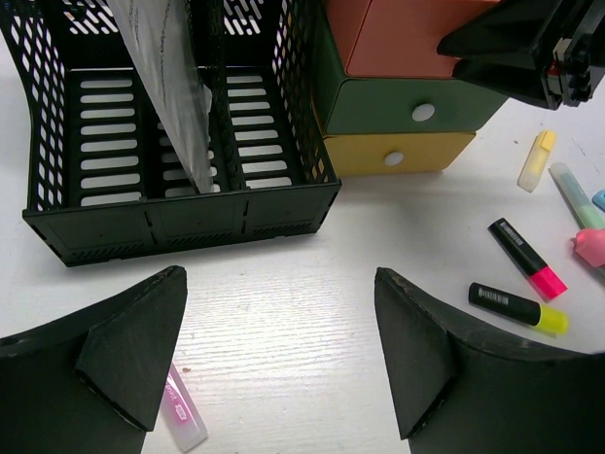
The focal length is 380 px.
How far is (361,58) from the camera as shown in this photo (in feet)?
0.99

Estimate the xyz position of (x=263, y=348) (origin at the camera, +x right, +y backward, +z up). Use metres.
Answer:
(-0.036, -0.350, -0.112)

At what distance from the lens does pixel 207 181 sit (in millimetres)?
388

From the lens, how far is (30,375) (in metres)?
0.06

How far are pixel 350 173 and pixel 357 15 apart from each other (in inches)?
7.51

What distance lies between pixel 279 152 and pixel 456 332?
400 millimetres

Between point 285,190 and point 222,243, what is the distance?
103mm

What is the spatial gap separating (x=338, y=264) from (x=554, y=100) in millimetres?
233

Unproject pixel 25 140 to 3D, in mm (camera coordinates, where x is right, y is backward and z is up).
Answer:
(-299, -402, 94)

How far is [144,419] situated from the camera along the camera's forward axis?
0.11 metres

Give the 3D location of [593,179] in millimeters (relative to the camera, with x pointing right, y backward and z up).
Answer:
(416, -552, 68)

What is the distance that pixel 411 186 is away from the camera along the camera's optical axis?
478 millimetres

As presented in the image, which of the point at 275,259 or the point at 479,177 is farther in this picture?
the point at 479,177

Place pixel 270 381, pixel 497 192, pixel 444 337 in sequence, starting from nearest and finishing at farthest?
pixel 444 337 < pixel 270 381 < pixel 497 192

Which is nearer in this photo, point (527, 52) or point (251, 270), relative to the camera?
point (527, 52)

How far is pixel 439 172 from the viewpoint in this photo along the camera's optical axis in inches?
19.60

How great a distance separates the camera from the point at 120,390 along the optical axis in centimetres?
9.2

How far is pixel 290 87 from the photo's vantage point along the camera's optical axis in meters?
0.44

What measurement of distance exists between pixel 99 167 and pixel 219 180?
127 millimetres

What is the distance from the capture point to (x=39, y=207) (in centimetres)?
29.7

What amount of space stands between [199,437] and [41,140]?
28.8 cm

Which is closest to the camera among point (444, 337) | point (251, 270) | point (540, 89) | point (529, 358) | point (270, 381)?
point (529, 358)
